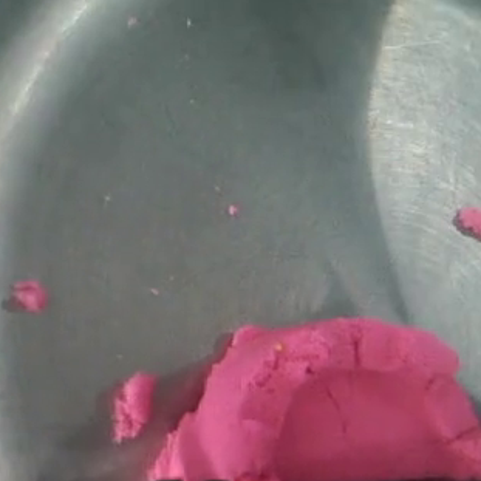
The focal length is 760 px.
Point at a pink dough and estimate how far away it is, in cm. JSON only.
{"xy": [133, 398], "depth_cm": 16.8}
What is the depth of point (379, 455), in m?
0.16
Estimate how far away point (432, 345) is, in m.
0.17
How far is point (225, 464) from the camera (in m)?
0.15
